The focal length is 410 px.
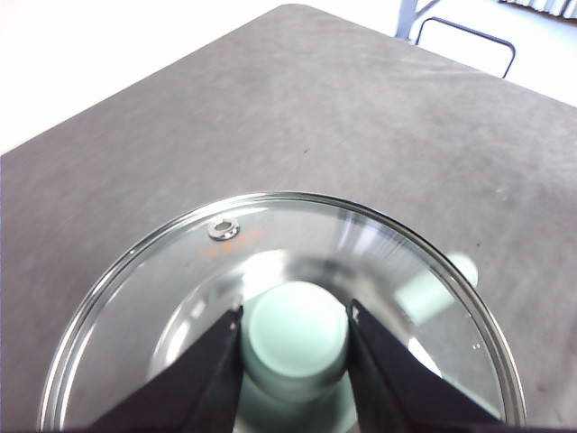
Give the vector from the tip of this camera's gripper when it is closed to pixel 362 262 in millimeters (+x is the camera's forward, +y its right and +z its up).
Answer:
(56, 29, 9)

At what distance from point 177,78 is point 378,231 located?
55.2cm

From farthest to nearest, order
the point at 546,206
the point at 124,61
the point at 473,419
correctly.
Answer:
the point at 124,61 > the point at 546,206 > the point at 473,419

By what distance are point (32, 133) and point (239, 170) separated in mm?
275

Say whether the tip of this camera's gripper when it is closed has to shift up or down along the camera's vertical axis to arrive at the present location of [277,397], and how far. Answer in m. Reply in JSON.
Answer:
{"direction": "down", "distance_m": 0.017}

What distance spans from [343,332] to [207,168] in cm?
43.6

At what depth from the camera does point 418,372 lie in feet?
0.267

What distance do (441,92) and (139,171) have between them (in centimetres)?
47.6

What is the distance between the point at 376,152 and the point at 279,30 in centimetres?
35.7

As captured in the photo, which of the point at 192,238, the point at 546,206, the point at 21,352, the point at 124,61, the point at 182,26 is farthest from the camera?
the point at 182,26

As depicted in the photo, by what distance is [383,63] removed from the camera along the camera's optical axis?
706 mm

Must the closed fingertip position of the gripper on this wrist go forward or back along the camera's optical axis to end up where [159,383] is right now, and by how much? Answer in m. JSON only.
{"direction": "back", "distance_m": 0.044}

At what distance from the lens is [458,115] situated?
2.040ft

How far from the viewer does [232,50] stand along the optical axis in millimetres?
700

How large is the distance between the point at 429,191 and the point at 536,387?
0.241 meters

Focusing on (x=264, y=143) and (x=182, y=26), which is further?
(x=182, y=26)

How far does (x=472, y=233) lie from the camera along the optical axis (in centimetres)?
47.8

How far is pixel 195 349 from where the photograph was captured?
9.2 centimetres

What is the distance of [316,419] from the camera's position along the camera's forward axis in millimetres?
115

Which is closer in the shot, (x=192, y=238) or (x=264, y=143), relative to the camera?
(x=192, y=238)

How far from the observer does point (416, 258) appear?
0.176m

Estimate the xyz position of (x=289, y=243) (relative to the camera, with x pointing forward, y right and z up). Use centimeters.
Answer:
(17.8, -0.2, -1.1)

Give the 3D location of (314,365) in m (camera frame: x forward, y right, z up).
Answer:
(0.102, 0.005, -0.037)

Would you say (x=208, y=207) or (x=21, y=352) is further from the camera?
(x=21, y=352)

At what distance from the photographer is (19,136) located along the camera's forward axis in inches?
20.47

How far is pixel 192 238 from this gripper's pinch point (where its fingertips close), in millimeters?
69

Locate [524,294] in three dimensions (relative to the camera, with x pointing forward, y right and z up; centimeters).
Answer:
(43.0, 23.9, -8.1)
